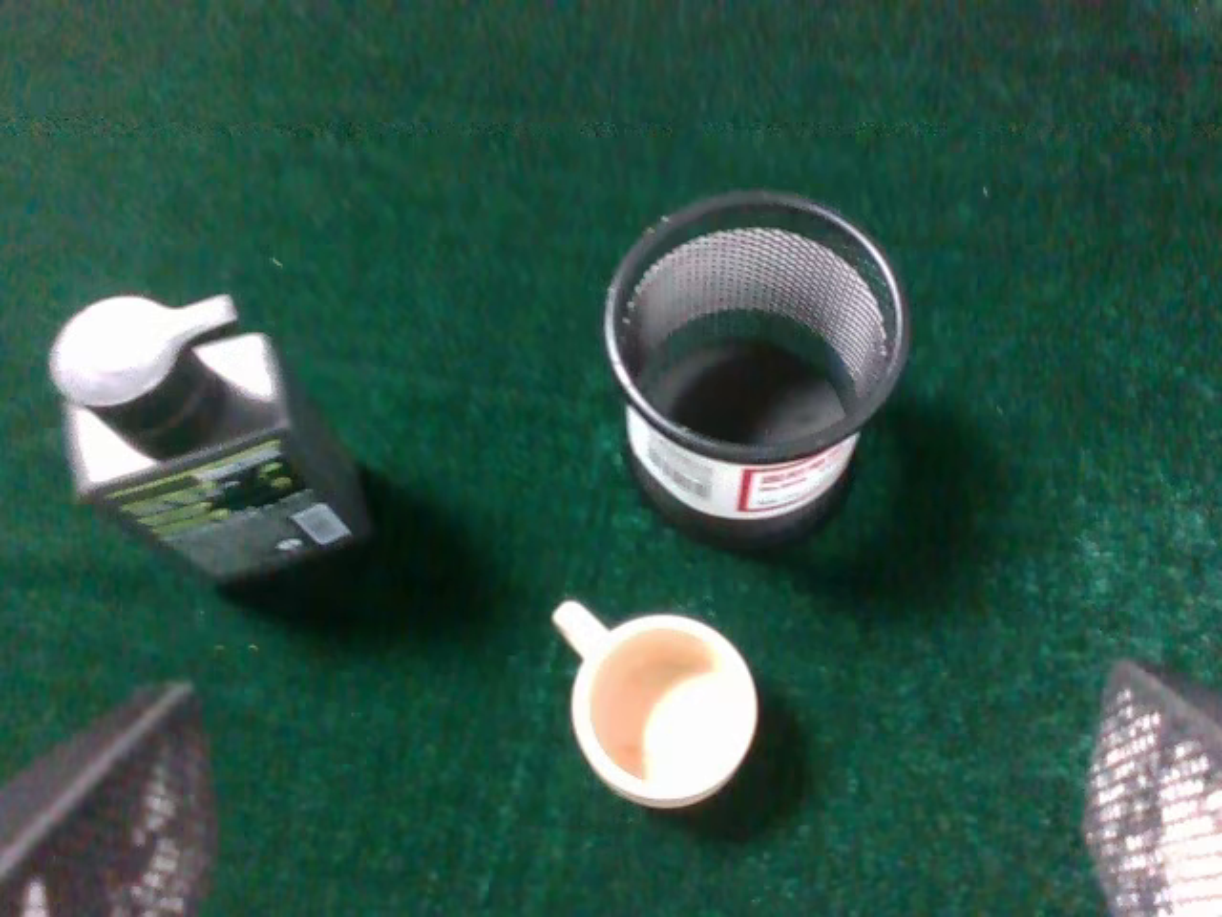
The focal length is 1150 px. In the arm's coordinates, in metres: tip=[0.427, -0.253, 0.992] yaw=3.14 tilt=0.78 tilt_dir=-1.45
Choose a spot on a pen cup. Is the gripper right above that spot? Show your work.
Pen cup: pixel (757, 371)
Going straight down, the gripper lands at: (721, 870)
Gap right in the image ≈ 0.022 m
Gap up in the image ≈ 0.176 m
Image right, in the arm's axes = (cos(yaw), sin(yaw)) = (cos(3.14), sin(3.14)) = (-1.000, 0.002)
Image up, in the arm's axes = (-sin(yaw), cos(yaw)) = (-0.002, -1.000)
Move = gap right × image right + gap up × image up = 0.022 × (-1.000, 0.002) + 0.176 × (-0.002, -1.000) = (-0.022, -0.176) m
Target = tip + move = (0.427, -0.253) + (-0.022, -0.176) = (0.405, -0.429) m
Length of the move = √((-0.022)² + (-0.176)²) = 0.177 m
Lined up (within 0.02 m)? 0.177 ≥ 0.02, so no
